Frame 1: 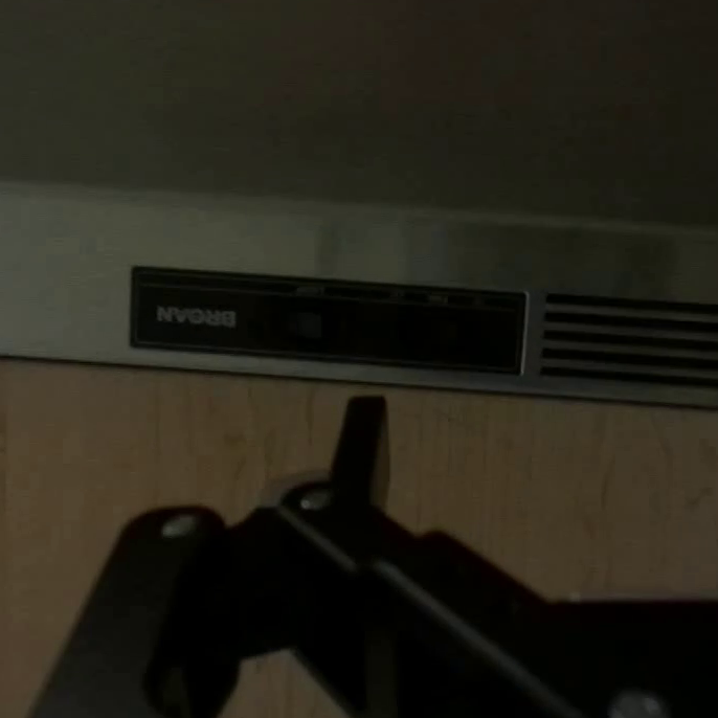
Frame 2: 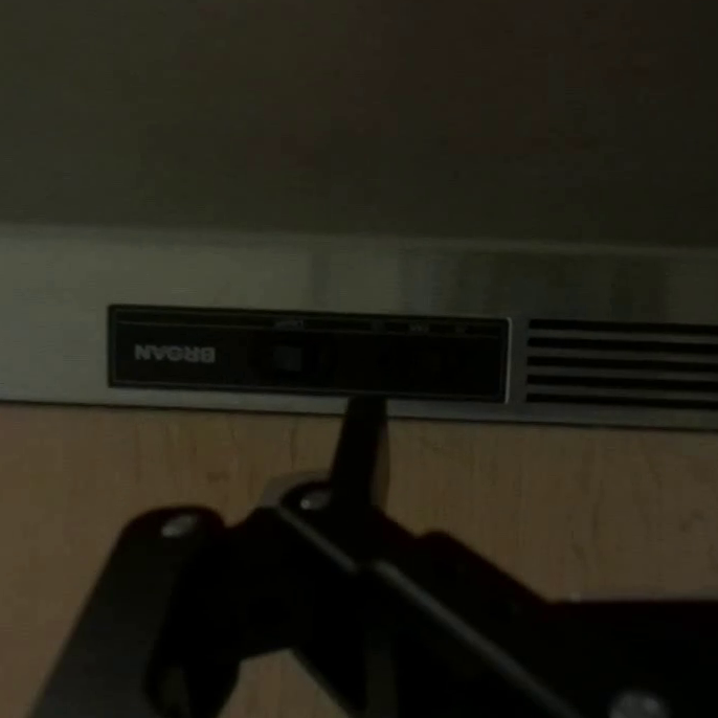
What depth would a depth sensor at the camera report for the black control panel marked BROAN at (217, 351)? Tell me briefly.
Close to 275 millimeters.
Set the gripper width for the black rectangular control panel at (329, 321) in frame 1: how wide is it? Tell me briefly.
Best guess: 29 millimeters.
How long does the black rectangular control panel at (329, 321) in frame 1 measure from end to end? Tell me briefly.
Somewhere around 143 millimeters.
